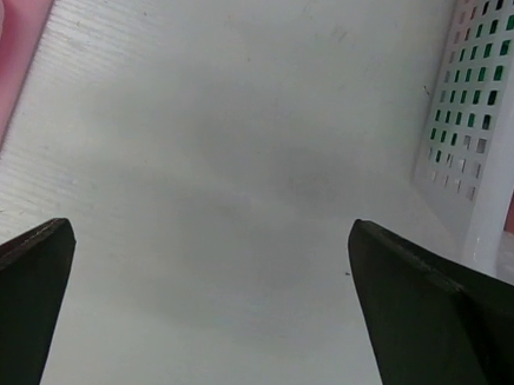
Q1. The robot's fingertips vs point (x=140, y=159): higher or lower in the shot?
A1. lower

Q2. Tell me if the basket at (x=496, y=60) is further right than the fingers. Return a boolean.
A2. true

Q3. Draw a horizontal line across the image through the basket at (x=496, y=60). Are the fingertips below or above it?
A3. below

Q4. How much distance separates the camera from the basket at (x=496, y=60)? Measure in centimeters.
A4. 19.3 centimetres

